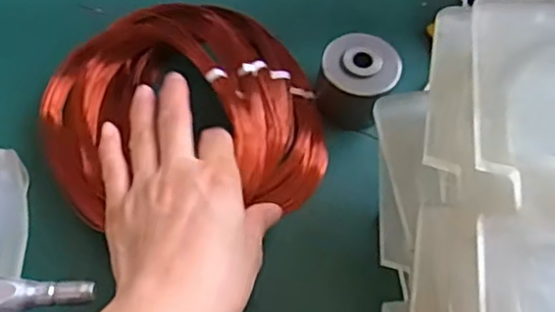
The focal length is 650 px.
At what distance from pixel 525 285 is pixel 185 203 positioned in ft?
0.493

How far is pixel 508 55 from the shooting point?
297 millimetres

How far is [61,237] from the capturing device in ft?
1.237

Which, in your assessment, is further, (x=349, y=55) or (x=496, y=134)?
(x=349, y=55)

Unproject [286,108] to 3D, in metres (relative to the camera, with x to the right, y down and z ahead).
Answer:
(0.005, -0.031, 0.425)

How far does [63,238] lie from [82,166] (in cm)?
4.9

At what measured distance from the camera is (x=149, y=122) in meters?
0.364

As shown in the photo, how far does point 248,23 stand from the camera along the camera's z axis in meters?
0.452

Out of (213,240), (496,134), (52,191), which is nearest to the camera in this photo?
(496,134)

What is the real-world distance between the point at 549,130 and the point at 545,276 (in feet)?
0.211

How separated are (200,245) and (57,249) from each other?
11.5cm

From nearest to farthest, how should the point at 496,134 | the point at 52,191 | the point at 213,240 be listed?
the point at 496,134, the point at 213,240, the point at 52,191

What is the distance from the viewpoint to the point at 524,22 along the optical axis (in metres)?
0.303

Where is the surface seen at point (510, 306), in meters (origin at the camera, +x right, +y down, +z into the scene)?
(0.078, 0.051, 0.243)

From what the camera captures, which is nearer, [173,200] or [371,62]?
[173,200]

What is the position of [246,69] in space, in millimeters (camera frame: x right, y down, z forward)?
(-20, -55, 411)

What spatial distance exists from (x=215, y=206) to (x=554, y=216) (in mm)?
143

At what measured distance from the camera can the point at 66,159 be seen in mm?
397

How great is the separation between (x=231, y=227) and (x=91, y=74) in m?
0.179

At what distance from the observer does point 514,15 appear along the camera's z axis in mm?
303

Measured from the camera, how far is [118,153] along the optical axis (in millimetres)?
355

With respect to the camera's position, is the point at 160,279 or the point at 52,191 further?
the point at 52,191

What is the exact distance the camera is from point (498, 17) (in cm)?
30.3
